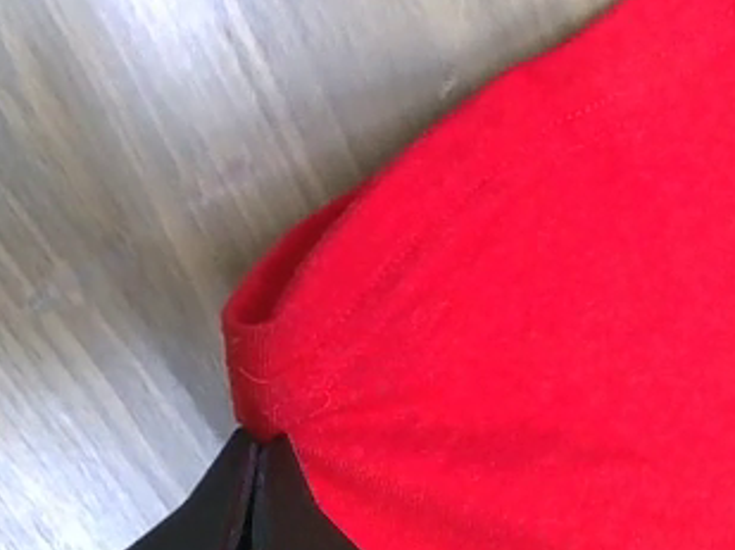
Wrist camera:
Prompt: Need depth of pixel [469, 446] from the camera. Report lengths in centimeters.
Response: ~21 centimeters.

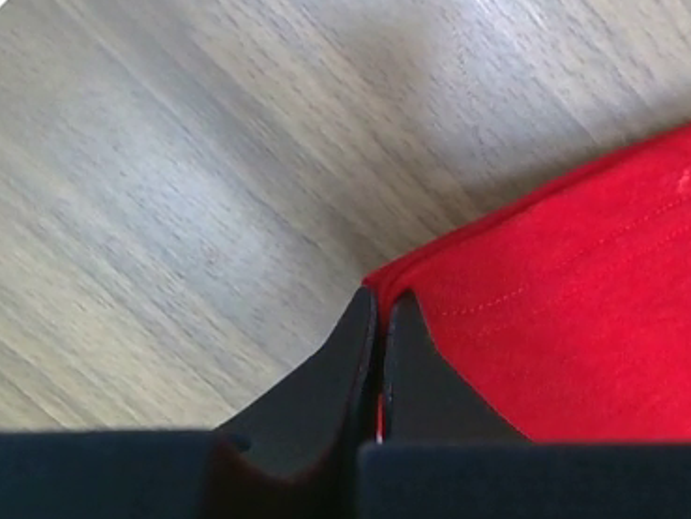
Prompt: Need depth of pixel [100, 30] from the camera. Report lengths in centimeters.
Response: ~17 centimeters.

